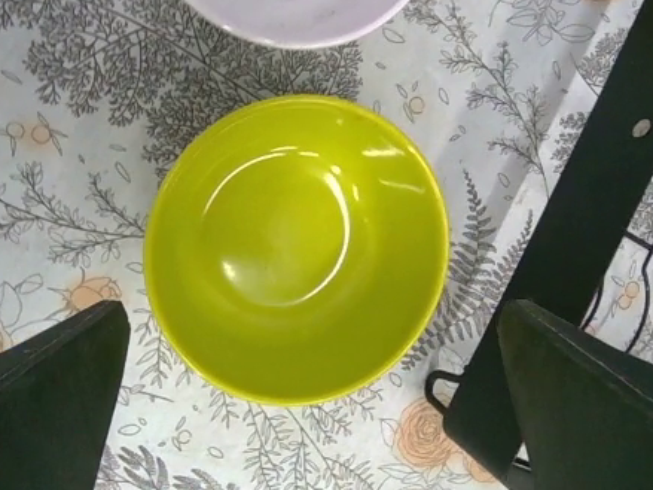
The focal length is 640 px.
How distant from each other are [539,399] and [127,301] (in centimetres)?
18.6

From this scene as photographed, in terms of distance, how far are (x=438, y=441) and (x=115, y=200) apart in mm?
195

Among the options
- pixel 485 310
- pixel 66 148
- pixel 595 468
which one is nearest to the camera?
pixel 595 468

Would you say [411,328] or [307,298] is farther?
[307,298]

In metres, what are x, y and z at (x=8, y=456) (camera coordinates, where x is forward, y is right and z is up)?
(0.093, -0.046, -0.031)

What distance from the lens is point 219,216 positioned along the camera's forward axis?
0.262 m

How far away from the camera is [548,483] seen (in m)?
0.120

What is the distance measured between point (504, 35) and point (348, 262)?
13.0 centimetres

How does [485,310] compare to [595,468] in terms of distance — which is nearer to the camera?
[595,468]

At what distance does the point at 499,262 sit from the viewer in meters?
0.316

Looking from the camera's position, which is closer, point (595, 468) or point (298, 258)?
point (595, 468)

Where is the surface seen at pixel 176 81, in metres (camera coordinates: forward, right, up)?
(0.254, -0.060, 0.065)

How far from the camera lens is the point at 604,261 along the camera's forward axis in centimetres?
24.4

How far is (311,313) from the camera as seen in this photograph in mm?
276

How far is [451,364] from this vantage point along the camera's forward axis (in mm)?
318

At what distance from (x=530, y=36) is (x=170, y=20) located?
16.6 centimetres

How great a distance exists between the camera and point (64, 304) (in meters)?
0.256

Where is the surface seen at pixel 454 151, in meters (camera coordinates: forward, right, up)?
(0.297, 0.060, 0.044)

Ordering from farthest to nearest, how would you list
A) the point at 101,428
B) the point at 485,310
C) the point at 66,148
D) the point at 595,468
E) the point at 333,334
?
the point at 485,310 > the point at 333,334 > the point at 66,148 > the point at 101,428 > the point at 595,468

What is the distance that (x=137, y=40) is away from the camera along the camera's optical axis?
246 mm

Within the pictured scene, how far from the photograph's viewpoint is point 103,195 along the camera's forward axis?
25.3 cm

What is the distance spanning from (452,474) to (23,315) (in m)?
0.220

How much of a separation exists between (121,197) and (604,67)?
0.239m
